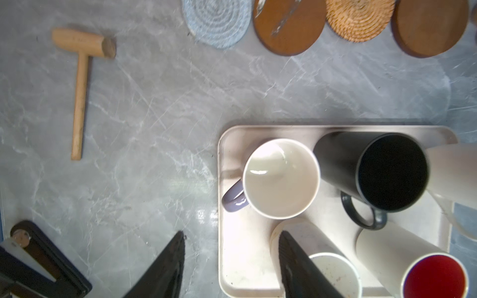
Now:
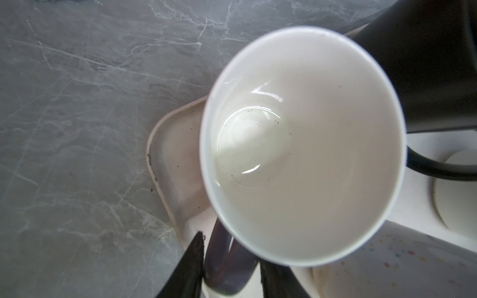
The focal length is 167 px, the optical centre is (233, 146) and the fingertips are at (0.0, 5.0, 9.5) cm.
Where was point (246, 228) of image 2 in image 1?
[250, 194]
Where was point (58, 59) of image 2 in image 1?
[196, 74]
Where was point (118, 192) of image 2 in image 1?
[197, 149]
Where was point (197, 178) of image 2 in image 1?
[236, 163]
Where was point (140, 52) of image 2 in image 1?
[235, 86]
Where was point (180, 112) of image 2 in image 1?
[242, 126]
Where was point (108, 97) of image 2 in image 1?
[210, 102]
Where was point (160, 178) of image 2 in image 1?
[220, 153]
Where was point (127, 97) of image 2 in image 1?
[219, 106]
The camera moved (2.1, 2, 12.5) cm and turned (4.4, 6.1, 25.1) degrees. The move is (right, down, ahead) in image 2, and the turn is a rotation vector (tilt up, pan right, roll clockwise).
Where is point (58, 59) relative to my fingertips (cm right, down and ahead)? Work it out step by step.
In image 1: (196, 74)
Lens distortion: small
Without the rotation = (196, 74) rotated by (-4.4, -6.1, -25.1) degrees = (154, 112)
Shift in x = 154 - 58 = 96 px
Pixels from centre = 154 - 233 = -79 px
Depth = (focal length * move right - pixels from centre * move ahead) / shift = (167 * 2.1 - (-79) * 12.5) / 96 = (350.7 - (-987.5)) / 96 = 1338.2 / 96 = 13.9 cm
Right of the camera: about -14.6 cm
Down from the camera: about -6.8 cm
Offset = (right, down, depth) - fingertips = (-14.6, -6.8, 13.9) - (0.0, 5.0, 9.5) = (-14.6, -11.8, 4.4) cm
Between the fingers? no
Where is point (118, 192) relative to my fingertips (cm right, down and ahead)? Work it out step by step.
In image 1: (197, 149)
Lens distortion: small
Without the rotation = (197, 149) rotated by (-4.4, -6.1, -25.1) degrees = (186, 181)
Shift in x = 186 - 118 = 68 px
Pixels from centre = 186 - 233 = -47 px
Depth = (focal length * move right - pixels from centre * move ahead) / shift = (167 * 2.1 - (-47) * 12.5) / 68 = (350.7 - (-587.5)) / 68 = 938.2 / 68 = 13.8 cm
Right of the camera: about -9.5 cm
Down from the camera: about 3.6 cm
Offset = (right, down, depth) - fingertips = (-9.5, 3.6, 13.8) - (0.0, 5.0, 9.5) = (-9.5, -1.4, 4.3) cm
Between the fingers? no
